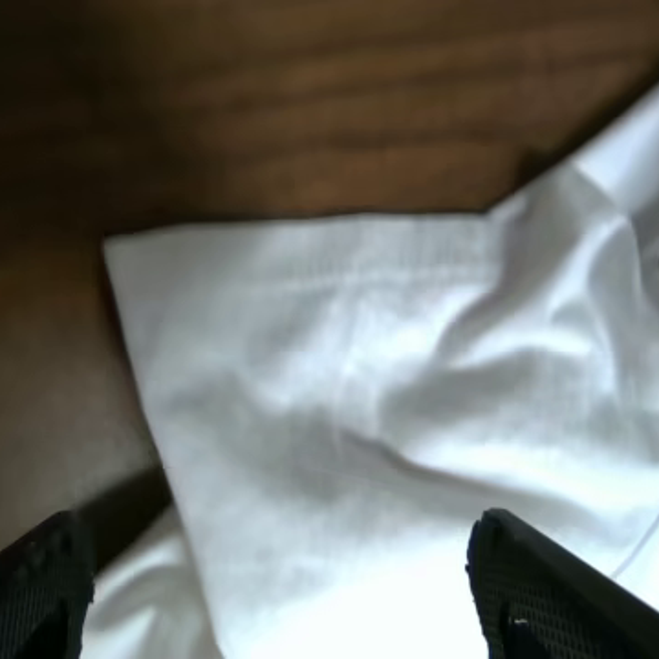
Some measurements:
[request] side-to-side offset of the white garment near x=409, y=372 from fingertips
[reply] 1.5 in to the right
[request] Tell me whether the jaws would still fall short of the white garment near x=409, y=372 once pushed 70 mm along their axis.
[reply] yes
